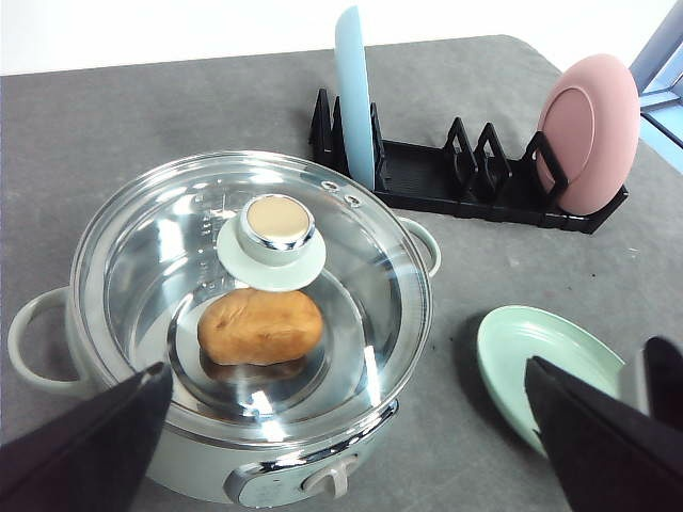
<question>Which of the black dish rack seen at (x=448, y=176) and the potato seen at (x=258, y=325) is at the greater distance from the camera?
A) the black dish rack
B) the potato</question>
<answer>A</answer>
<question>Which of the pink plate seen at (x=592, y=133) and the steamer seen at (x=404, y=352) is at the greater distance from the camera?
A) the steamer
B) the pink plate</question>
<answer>B</answer>
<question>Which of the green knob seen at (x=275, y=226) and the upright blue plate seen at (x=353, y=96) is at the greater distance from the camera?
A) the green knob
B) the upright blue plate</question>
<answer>B</answer>
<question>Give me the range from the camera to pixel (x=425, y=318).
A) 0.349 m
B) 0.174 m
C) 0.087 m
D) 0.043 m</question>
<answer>A</answer>
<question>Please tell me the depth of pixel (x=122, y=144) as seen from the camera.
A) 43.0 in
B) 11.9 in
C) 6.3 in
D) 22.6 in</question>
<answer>D</answer>
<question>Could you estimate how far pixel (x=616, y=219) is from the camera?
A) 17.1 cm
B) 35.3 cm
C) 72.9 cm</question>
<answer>C</answer>
